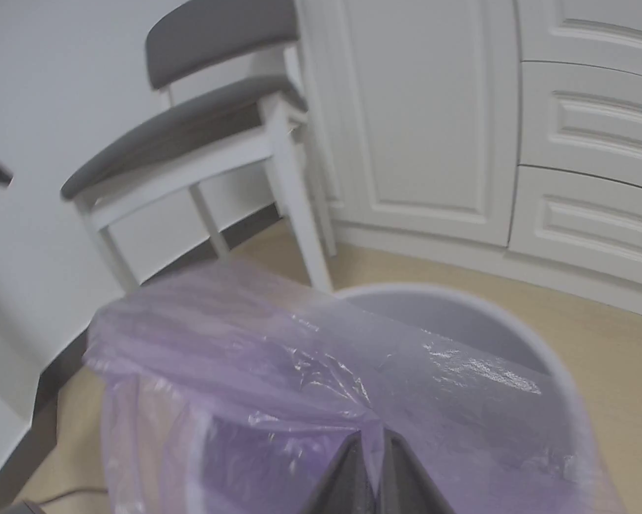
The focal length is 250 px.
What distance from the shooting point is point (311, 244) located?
0.37 metres

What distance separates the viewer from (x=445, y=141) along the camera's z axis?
459 millimetres

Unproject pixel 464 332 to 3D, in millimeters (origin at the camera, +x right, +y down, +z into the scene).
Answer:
(107, 54, 165)

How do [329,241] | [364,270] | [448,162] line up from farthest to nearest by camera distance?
[329,241] → [364,270] → [448,162]

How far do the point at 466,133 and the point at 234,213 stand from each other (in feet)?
3.05

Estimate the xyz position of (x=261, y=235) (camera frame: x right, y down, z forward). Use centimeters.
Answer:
(-26.4, -9.7, 114.5)

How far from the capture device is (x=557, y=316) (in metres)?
0.36

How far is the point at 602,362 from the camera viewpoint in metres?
0.24

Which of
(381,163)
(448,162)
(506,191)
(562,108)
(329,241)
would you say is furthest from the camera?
(329,241)

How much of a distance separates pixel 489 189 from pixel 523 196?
6.8 centimetres

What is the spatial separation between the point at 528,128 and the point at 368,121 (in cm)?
34.0

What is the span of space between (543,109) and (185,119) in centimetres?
51.5

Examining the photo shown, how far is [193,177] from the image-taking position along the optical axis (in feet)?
1.06

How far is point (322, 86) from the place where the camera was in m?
0.59

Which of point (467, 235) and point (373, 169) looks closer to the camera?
point (467, 235)

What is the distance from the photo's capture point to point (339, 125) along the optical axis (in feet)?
2.04

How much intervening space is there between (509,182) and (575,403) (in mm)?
455

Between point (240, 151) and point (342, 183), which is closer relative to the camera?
point (240, 151)

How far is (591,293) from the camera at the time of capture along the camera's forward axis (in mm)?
343

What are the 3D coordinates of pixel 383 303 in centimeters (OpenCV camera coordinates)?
(5.1, 3.8, 20.1)

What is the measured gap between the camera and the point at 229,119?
0.999ft

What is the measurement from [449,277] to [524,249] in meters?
0.19

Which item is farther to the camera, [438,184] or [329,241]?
[329,241]
